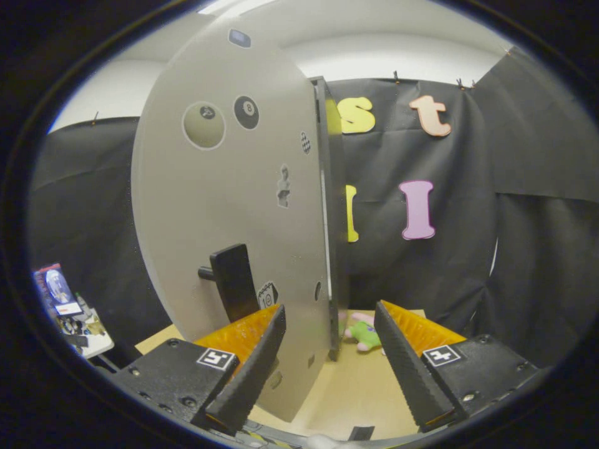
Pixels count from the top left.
What's the z-distance of the surface at (455, 244) from the camera? A rough figure will do. Answer in a sentence.
From where the picture was taken, the surface at (455, 244) is about 754 mm away.
What's the distance from my viewpoint to the surface at (439, 138)? A rough figure will do. Answer in a sentence.
From the viewpoint of this photo, the surface at (439, 138) is 697 mm away.
Report the point-to-point distance between the surface at (479, 309) and the surface at (455, 244). A rough figure will do. Answer in a sentence.
The estimated distance from the surface at (455, 244) to the surface at (479, 309) is 531 mm.
